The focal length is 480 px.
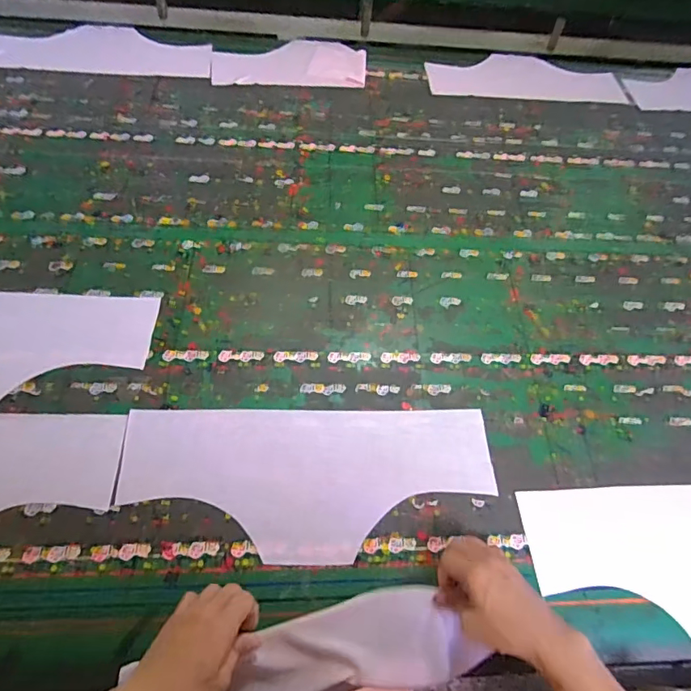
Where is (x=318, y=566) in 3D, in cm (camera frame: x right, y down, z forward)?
(-3.1, 25.3, 54.9)

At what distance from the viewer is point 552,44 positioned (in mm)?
1158

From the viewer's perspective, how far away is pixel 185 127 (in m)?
0.926

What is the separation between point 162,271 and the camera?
741 mm

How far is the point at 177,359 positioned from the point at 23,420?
0.192 meters

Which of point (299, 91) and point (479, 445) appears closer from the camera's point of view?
point (479, 445)

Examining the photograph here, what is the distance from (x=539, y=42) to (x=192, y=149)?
2.868 feet

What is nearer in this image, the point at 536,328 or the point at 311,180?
the point at 536,328

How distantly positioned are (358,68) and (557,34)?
0.501 metres

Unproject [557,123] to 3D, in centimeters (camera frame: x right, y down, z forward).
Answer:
(45.5, -47.8, 103.2)

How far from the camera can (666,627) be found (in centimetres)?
54.8

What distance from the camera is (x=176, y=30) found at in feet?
3.649

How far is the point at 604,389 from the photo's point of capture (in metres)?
0.704

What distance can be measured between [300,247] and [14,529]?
21.02 inches

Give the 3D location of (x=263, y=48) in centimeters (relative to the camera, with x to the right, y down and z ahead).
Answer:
(-18.7, -67.5, 109.2)

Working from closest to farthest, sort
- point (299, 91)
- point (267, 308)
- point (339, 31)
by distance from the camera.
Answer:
point (267, 308) → point (299, 91) → point (339, 31)

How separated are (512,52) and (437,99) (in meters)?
0.292

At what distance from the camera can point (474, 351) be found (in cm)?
71.6

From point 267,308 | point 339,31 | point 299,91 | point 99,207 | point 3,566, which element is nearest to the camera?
point 3,566

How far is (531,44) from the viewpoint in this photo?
1.156 meters

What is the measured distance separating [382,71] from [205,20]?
0.432m

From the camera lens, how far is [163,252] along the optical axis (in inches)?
29.88

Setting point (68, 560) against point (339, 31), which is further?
point (339, 31)
